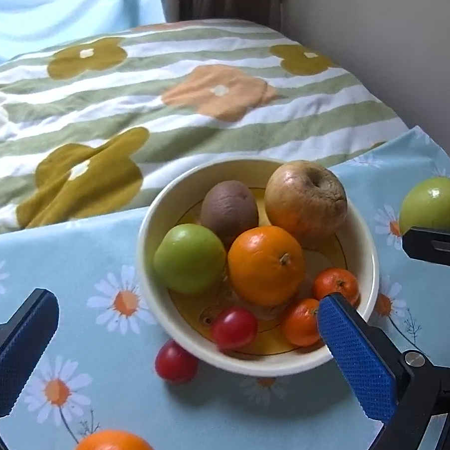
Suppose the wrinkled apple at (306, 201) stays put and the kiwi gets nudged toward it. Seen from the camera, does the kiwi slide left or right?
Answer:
right
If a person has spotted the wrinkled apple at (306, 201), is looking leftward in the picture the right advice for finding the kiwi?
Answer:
yes
